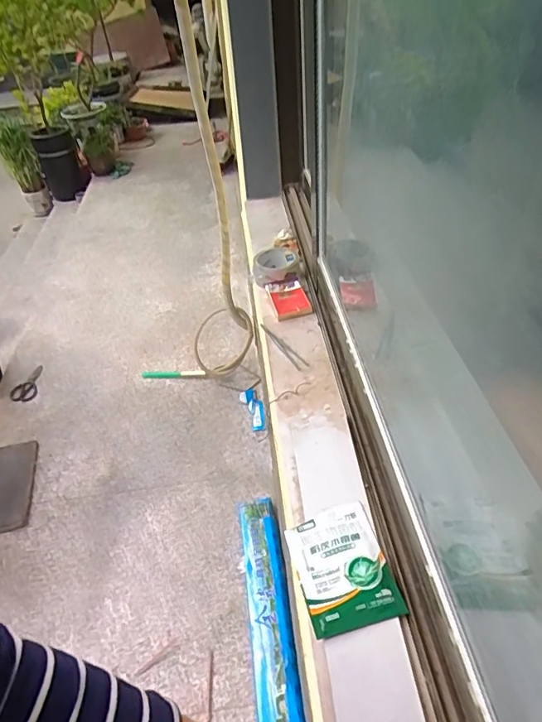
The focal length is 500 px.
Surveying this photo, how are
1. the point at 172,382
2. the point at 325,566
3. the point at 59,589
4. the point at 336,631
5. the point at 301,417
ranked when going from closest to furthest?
the point at 336,631, the point at 325,566, the point at 301,417, the point at 59,589, the point at 172,382

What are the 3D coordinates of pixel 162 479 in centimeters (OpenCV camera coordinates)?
(-35.5, 39.0, 163.2)

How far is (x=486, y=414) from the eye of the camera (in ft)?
2.569

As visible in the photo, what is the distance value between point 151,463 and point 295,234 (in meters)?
0.944

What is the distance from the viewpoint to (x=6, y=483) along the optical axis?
160.9 centimetres

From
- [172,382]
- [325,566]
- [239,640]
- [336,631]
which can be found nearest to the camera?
[336,631]

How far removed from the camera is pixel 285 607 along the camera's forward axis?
1.230 m

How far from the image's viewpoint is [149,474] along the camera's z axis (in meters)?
1.648

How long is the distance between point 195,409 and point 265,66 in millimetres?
1149

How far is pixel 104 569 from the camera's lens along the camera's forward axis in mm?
1415

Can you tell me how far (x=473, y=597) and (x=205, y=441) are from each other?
1288mm

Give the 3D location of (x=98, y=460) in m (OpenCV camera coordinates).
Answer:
(-0.590, 0.341, 1.700)

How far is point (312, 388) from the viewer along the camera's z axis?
0.777 m

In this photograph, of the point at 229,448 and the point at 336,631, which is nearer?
the point at 336,631

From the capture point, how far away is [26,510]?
5.073 ft

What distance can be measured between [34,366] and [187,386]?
0.677 m

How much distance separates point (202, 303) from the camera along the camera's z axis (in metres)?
2.376

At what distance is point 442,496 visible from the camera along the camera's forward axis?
606 mm

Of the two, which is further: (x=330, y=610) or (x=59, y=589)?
(x=59, y=589)

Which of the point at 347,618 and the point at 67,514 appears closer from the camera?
the point at 347,618

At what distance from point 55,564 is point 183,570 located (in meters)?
0.385

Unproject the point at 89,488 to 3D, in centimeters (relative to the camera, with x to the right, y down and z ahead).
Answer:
(-59.5, 41.9, 162.6)

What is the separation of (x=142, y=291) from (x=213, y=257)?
0.423 metres
